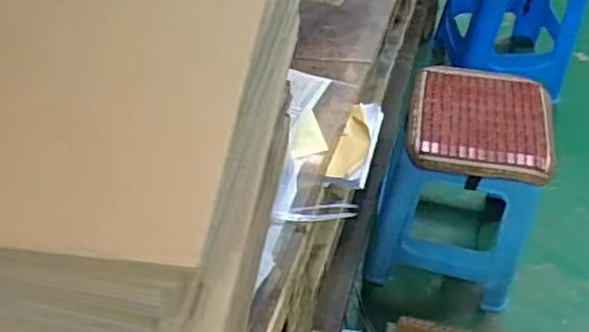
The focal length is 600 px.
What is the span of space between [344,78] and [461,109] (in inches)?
19.86

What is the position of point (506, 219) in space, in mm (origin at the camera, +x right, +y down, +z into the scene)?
(432, 108, 1231)

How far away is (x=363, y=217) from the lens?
4.546 ft

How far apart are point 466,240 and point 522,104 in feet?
1.726

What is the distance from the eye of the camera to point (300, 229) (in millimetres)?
651

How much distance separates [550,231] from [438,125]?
569 millimetres

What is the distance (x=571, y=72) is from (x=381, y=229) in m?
0.948

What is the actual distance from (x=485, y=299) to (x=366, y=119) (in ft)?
2.763

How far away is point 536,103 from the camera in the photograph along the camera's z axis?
4.076 feet

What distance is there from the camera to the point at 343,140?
2.377ft

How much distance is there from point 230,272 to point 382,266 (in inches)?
43.22

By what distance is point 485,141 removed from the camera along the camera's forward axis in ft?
3.887

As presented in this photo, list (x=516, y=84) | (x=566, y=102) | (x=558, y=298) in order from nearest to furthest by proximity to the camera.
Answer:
1. (x=516, y=84)
2. (x=558, y=298)
3. (x=566, y=102)

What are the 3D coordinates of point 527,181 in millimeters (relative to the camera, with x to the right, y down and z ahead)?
(438, 30, 1138)

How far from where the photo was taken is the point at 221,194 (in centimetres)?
42.4

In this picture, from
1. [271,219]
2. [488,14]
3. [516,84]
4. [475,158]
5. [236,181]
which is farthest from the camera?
[488,14]

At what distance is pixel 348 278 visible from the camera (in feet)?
4.168

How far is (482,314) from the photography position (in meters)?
1.409

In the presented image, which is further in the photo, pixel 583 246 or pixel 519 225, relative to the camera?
pixel 583 246

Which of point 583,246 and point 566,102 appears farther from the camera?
point 566,102

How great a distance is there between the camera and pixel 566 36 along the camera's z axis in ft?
5.709

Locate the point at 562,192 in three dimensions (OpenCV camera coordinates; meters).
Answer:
(0.733, 0.073, 1.661)
